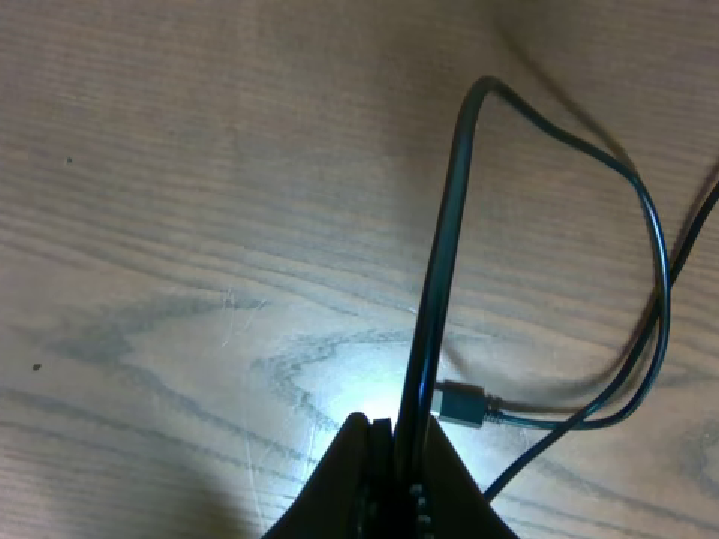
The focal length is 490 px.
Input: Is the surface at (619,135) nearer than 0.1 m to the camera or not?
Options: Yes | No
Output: No
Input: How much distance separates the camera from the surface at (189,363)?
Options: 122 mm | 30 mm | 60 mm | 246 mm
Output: 246 mm
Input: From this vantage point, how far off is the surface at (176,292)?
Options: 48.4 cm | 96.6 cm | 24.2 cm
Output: 24.2 cm
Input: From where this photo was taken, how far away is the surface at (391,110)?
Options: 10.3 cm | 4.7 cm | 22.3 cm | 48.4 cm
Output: 22.3 cm
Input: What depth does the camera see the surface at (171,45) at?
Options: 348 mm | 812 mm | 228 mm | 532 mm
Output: 228 mm
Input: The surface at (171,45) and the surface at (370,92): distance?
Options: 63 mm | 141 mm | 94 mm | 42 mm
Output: 94 mm
